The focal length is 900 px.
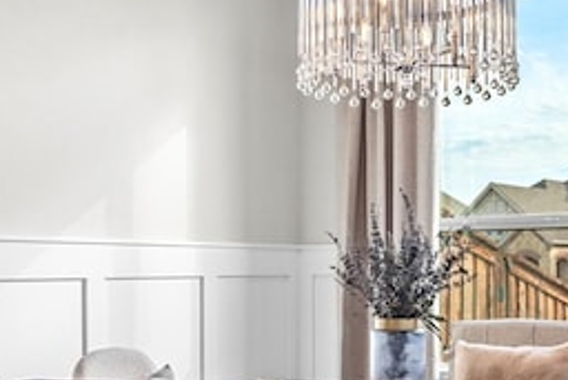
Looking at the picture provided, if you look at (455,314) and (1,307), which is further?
(455,314)

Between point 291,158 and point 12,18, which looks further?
point 291,158

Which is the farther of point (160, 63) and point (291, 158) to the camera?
point (291, 158)

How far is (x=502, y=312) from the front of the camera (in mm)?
3854

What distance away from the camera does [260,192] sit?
168 inches

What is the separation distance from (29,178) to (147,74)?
0.71 metres

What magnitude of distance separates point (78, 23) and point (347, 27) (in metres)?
1.30

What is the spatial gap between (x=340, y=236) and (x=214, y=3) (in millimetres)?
1174

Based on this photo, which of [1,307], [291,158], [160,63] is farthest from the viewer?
[291,158]

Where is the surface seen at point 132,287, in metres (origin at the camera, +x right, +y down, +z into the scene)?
(-0.58, 0.38, 3.55)

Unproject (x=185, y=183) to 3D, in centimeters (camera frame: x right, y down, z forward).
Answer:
(-40, -2, 383)

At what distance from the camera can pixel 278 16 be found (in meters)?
4.43

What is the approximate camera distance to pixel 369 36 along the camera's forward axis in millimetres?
2456

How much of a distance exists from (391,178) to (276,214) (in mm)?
626

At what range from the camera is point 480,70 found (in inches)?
99.5

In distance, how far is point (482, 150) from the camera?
13.2ft

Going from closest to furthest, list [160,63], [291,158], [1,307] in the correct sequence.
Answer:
1. [1,307]
2. [160,63]
3. [291,158]

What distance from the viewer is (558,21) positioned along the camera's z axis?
152 inches

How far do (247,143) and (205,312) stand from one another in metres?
0.82

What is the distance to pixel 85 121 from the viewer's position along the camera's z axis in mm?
3423

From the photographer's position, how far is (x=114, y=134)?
3.53m

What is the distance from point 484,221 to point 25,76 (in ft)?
6.45

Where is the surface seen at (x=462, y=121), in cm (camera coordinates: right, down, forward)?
(82, -31, 408)
